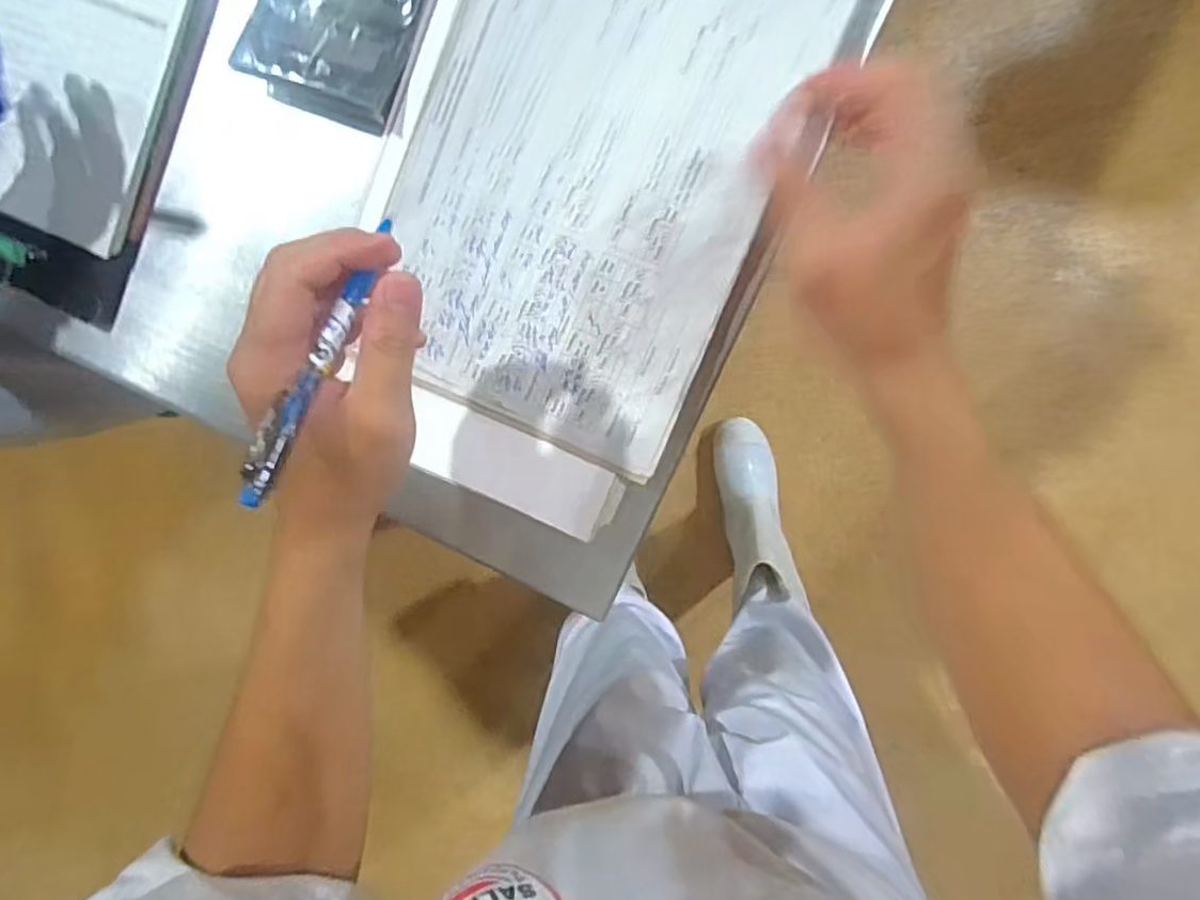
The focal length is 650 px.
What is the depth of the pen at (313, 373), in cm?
26.2
